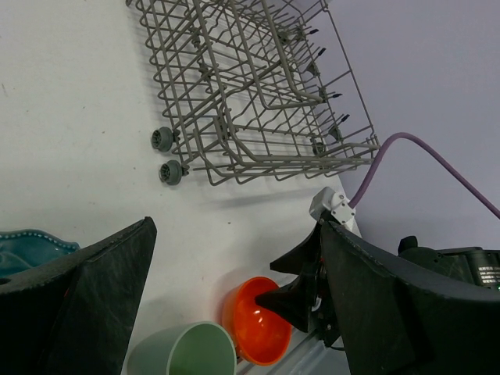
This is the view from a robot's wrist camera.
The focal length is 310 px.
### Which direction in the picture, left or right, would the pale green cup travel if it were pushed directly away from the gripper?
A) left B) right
A

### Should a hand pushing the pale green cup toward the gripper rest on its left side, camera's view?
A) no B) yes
B

